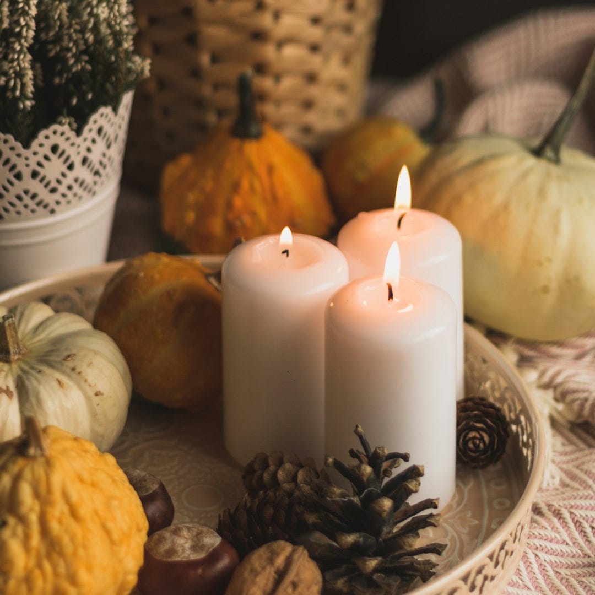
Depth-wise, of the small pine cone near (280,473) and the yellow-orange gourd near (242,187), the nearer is the small pine cone.
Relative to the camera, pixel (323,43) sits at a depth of 81.3 centimeters.
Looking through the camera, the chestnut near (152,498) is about 54.1 centimeters away.
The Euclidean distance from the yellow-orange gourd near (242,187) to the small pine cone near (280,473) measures 26.8 centimeters.
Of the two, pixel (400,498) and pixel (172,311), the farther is pixel (172,311).
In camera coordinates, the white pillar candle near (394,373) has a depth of 53.8 centimeters.
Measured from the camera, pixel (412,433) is 54.8 centimeters away.
